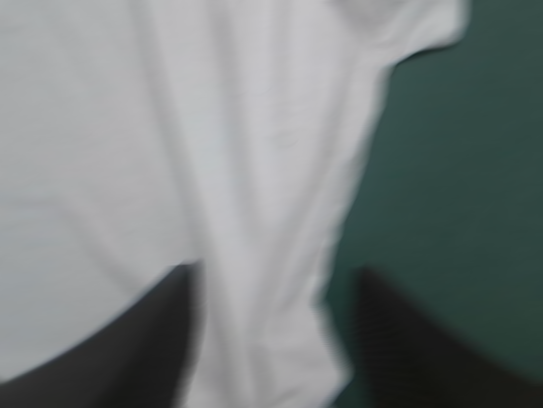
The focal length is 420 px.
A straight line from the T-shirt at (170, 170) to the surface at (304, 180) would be 11.4cm long.
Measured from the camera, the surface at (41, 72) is 39.8cm away.
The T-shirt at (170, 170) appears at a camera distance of 35.7cm.
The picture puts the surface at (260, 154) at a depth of 35.2cm.
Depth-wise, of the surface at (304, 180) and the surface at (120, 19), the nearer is the surface at (304, 180).
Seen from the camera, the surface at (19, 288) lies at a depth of 35.5cm.
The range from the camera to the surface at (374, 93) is 35.0cm.
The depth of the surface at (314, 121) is 35.6cm.
